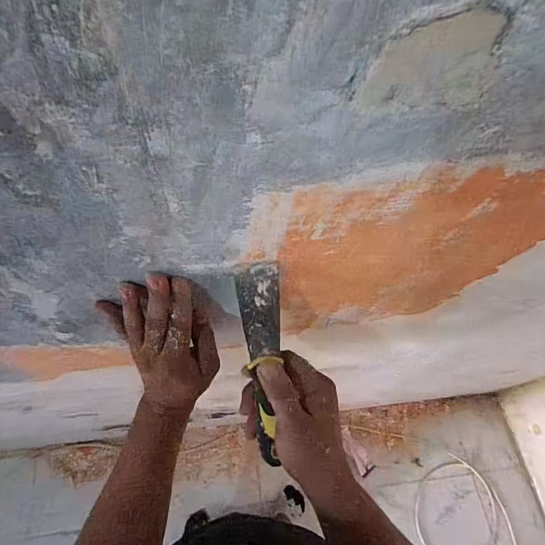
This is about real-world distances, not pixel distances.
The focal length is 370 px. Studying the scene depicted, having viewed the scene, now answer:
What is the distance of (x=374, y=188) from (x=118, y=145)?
15.5 cm

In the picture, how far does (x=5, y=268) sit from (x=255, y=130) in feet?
0.692

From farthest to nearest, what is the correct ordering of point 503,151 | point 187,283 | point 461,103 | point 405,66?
point 187,283, point 503,151, point 461,103, point 405,66

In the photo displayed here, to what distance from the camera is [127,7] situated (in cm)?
13.0

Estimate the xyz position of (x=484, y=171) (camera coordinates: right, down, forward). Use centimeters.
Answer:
(13.1, -6.2, 24.8)

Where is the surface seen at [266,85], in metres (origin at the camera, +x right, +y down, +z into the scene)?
(-0.004, -0.080, 0.166)

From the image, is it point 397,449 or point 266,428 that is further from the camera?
point 397,449

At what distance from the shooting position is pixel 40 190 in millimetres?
198

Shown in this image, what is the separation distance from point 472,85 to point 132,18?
0.495 feet

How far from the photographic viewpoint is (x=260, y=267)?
1.006 feet

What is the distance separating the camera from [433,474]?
1391 mm

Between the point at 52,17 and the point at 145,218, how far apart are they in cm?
11.9

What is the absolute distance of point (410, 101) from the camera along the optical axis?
7.44 inches

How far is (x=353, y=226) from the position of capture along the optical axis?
28.4 centimetres

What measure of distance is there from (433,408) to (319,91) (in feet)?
5.154

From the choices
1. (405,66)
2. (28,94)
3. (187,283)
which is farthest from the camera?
(187,283)

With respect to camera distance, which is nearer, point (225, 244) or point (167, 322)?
point (225, 244)

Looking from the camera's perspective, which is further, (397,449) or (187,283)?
(397,449)

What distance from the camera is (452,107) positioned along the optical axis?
7.72 inches

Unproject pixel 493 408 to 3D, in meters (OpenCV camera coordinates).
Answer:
(0.845, 0.529, 1.481)

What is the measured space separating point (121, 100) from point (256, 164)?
75 mm

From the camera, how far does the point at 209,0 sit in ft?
0.437

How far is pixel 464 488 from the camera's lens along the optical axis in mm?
1374
